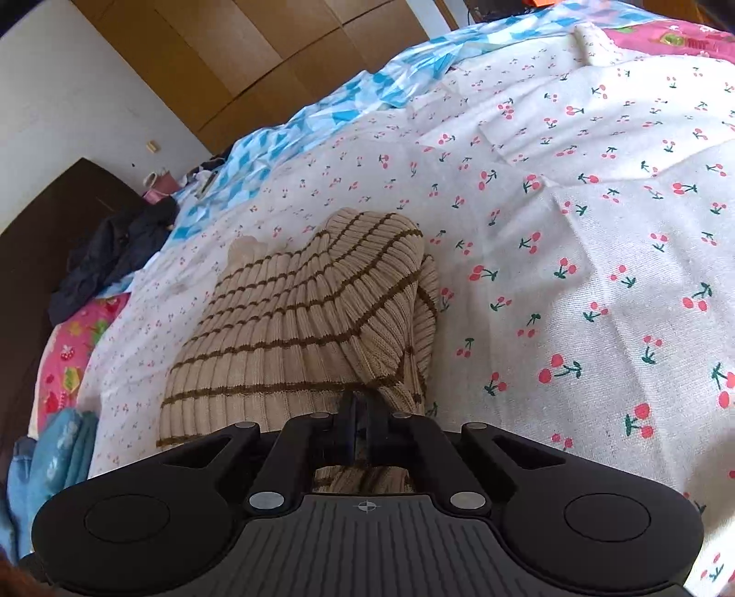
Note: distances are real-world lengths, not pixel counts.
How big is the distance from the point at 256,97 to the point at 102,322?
1832mm

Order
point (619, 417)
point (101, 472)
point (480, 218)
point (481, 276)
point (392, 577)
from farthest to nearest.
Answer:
point (101, 472), point (480, 218), point (481, 276), point (619, 417), point (392, 577)

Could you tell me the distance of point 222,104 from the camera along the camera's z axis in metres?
1.817

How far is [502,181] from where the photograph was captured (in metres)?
0.203

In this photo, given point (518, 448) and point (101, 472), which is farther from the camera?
point (101, 472)

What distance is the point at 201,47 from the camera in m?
1.472

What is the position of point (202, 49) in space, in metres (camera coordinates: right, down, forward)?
(-1.056, -1.711, 1.490)

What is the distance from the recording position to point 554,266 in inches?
6.05

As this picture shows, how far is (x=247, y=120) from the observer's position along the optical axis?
1.930 meters

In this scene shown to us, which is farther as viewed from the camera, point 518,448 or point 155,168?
point 155,168

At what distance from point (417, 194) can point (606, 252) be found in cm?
17.9

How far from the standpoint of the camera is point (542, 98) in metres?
0.249

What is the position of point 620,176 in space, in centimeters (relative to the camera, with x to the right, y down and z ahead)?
(15.8, -8.9, 15.8)

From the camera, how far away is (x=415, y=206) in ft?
0.908

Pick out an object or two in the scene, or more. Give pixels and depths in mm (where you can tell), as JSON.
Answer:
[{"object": "blue cloth", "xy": [50, 464]}, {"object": "garment", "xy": [299, 312], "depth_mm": 197}]

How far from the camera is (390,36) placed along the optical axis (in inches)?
61.09

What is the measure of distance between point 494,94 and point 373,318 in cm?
31.7

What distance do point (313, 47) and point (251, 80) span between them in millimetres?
449
